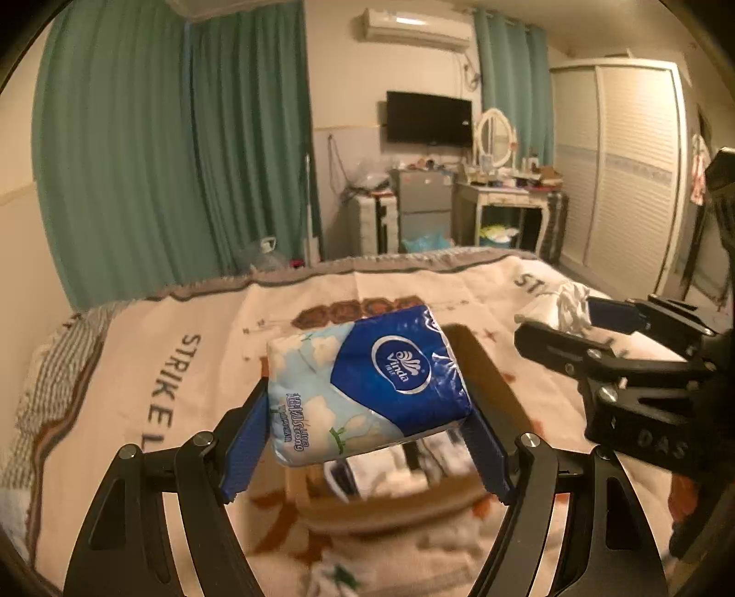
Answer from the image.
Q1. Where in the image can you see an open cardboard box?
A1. (487, 368)

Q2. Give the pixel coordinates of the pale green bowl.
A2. no pale green bowl in view

